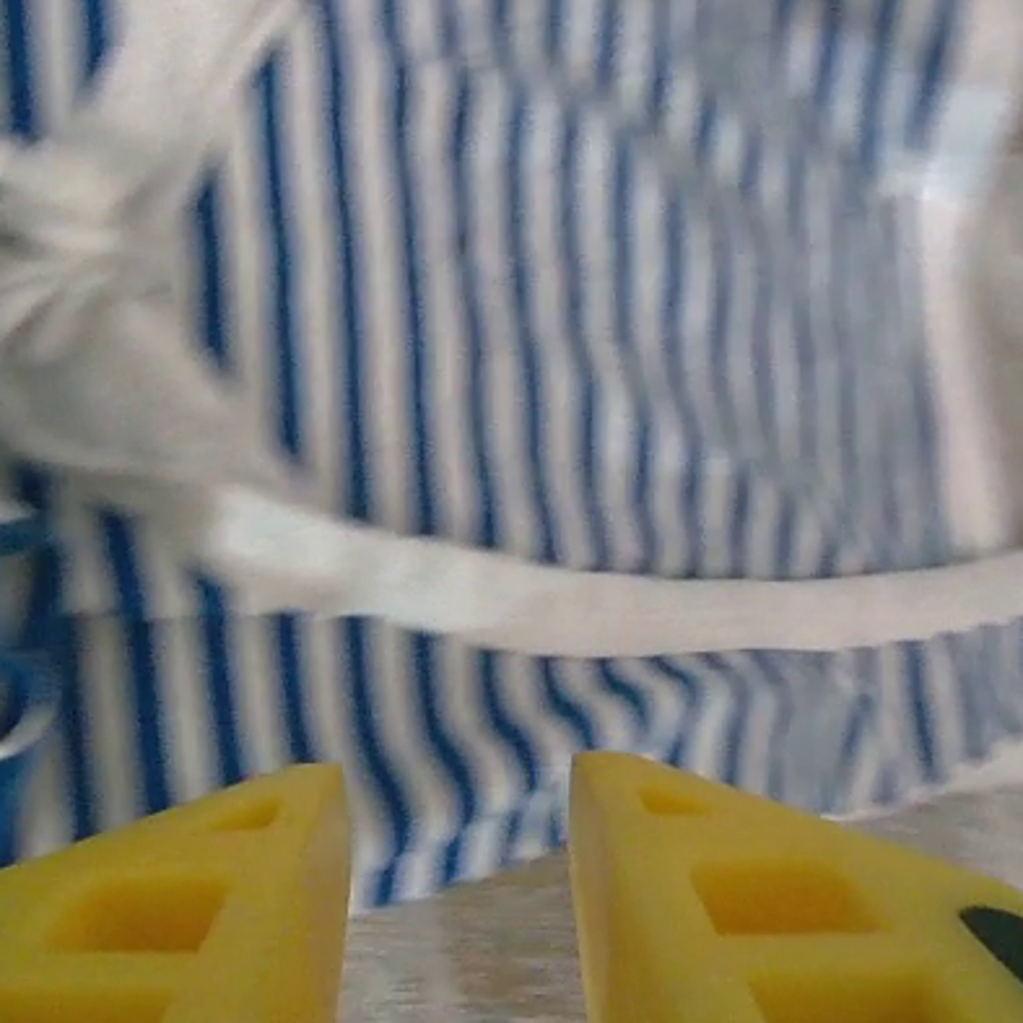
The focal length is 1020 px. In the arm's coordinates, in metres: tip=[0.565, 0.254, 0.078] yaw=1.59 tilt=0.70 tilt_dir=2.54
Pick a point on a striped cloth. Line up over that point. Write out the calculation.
Striped cloth: pixel (673, 42)
Spot straight below the gripper: (297, 720)
Error right in the picture: about 0.064 m
Error up in the picture: about 0.108 m
Picture right, in the arm's axes = (cos(yaw), sin(yaw)) = (cos(1.59), sin(1.59)) = (-0.019, 1.000)
Picture up, in the arm's axes = (-sin(yaw), cos(yaw)) = (-1.000, -0.019)
Move = error right * picture right + error up * picture up = 0.064 * (-0.019, 1.000) + 0.108 * (-1.000, -0.019) = (-0.109, 0.062) m
Goal = tip + move = (0.565, 0.254) + (-0.109, 0.062) = (0.456, 0.316) m
Length of the move = sqrt((-0.109)^2 + 0.062^2) = 0.125 m
Lined up before the move (within 0.02 m)? 0.125 >= 0.02, so no
